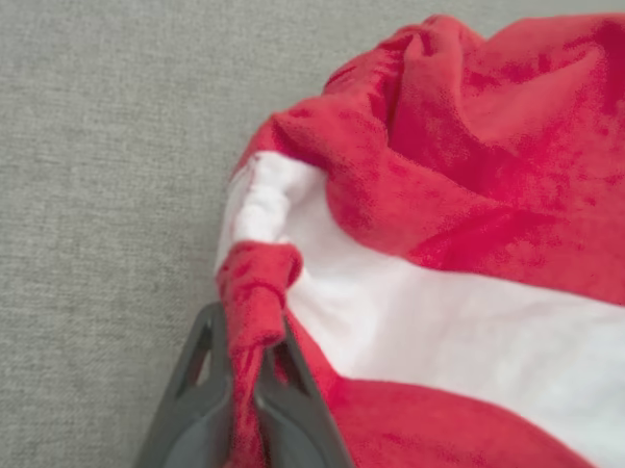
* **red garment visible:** YES.
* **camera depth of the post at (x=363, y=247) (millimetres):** No post visible.
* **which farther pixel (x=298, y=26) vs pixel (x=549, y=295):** pixel (x=298, y=26)
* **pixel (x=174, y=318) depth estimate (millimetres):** 139
